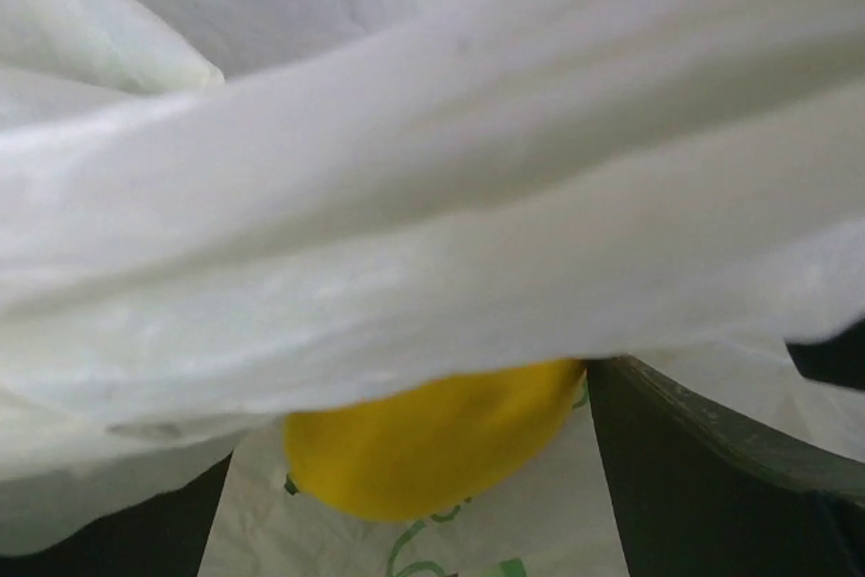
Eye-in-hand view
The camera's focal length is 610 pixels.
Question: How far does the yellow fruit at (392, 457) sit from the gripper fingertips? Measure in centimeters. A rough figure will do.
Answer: 3 cm

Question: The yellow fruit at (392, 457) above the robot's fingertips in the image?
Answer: no

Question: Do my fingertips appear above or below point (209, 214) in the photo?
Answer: below

